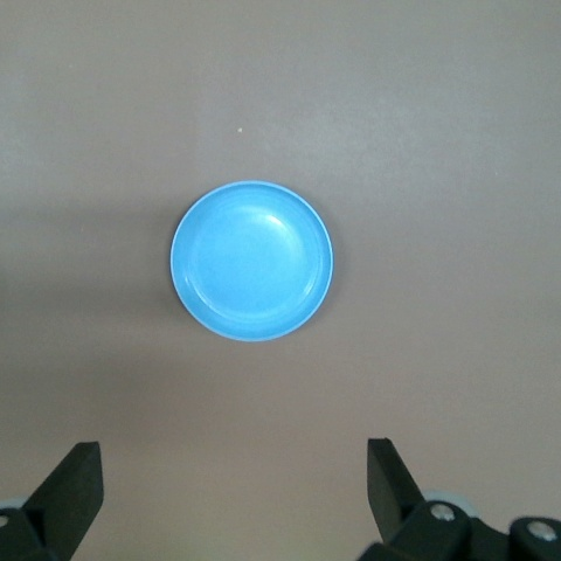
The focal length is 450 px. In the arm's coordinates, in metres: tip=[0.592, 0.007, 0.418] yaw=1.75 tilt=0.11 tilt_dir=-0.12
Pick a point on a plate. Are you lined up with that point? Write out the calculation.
Plate: at (253, 260)
Spot straight below the gripper: (262, 259)
Offset right in the image ≈ -0.012 m
Offset up in the image ≈ 0.000 m
Image right, in the arm's axes = (cos(yaw), sin(yaw)) = (cos(1.75), sin(1.75)) = (-0.178, 0.984)
Image up, in the arm's axes = (-sin(yaw), cos(yaw)) = (-0.984, -0.178)
Move = offset right * image right + offset up * image up = -0.012 * (-0.178, 0.984) + 0.000 * (-0.984, -0.178) = (0.002, -0.012) m
Goal = tip + move = (0.592, 0.007) + (0.002, -0.012) = (0.594, -0.005) m
Length of the move = sqrt(0.002^2 + (-0.012)^2) = 0.012 m
Lined up (within 0.02 m)? 0.012 < 0.02, so yes
